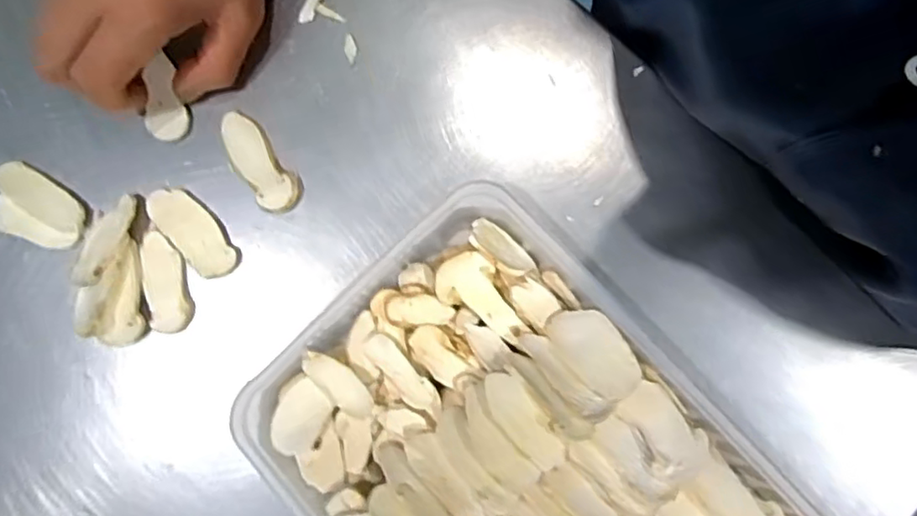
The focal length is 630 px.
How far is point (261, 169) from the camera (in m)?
0.310
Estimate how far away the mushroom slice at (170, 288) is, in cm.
30.2
